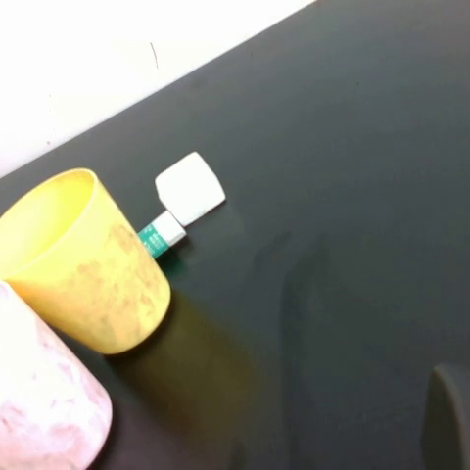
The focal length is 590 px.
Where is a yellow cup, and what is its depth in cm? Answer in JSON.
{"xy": [80, 264], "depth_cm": 24.3}
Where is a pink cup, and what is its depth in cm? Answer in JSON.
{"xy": [1, 382], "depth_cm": 20.6}
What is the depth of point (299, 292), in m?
0.26
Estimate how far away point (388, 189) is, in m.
0.27
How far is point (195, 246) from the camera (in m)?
0.31
